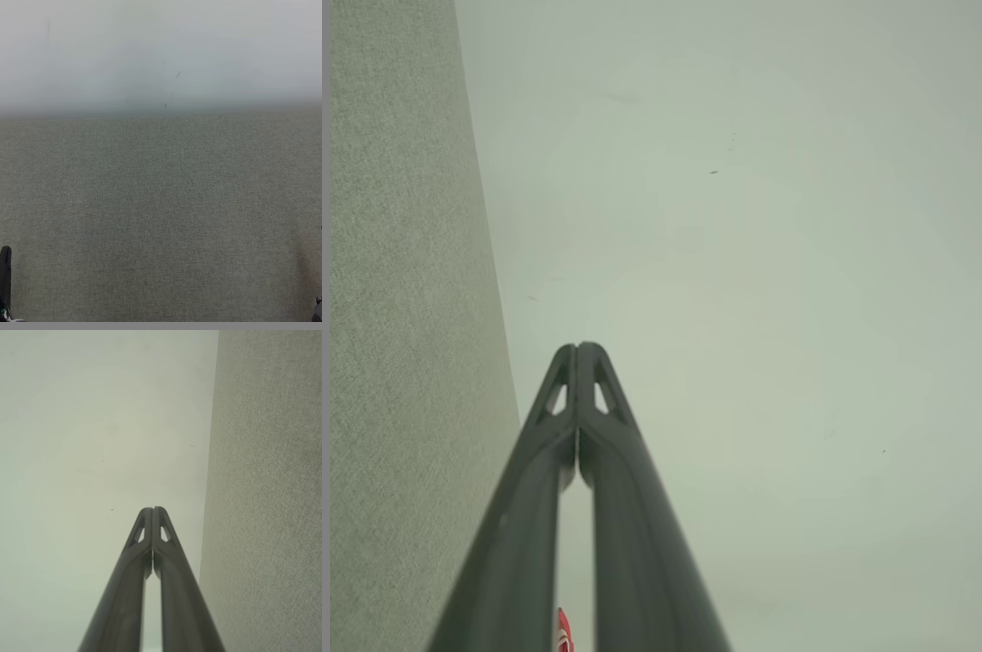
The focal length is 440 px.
point [825, 231] camera depth (millimeters) = 560
point [864, 172]–point [383, 399] distance (millimeters) = 537
point [383, 399] compared to point [564, 192], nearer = point [383, 399]
